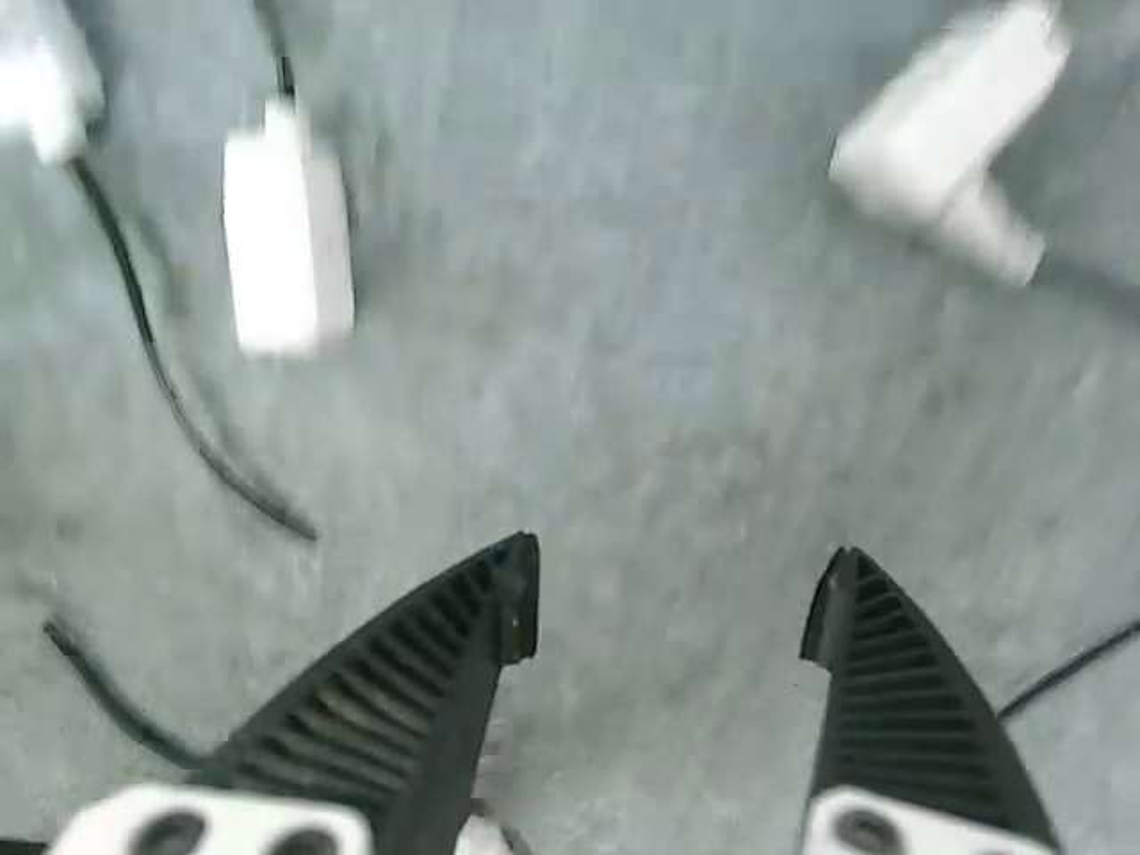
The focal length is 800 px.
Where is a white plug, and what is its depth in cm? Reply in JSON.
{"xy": [282, 205], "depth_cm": 19.5}
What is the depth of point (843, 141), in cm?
22.1
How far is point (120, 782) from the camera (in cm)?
26.6
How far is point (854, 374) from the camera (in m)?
0.238
